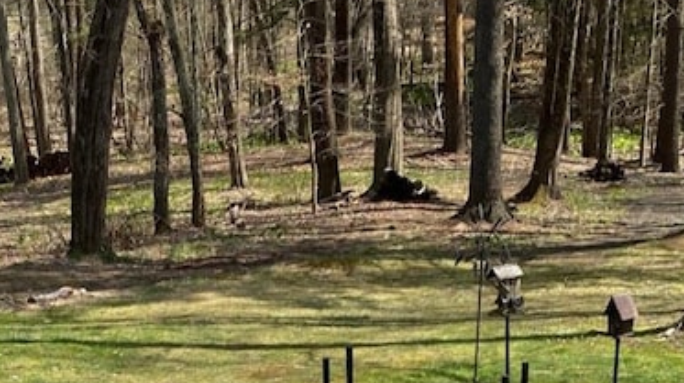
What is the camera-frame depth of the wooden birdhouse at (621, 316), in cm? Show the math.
Opposite edges: (618, 294), (618, 337)
Actual size across the view ~ 30.5 cm
Size in pixels = 337 - 294 = 43 px
Focal length ~ 1200 px
Depth = focal length * actual size / size in pixels = 1200 * 30.5 / 43 = 851.2 cm
